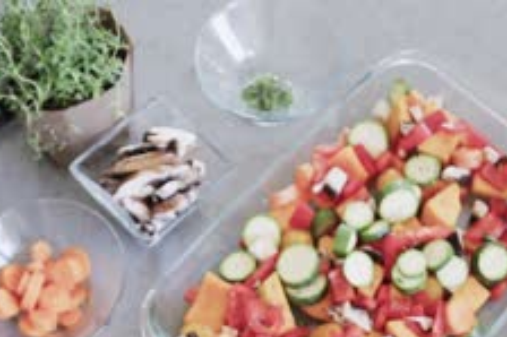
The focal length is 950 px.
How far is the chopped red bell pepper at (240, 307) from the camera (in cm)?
121.2
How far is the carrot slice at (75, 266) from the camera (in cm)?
125.1
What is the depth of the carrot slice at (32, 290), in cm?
121.7
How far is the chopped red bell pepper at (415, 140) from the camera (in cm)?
129.6
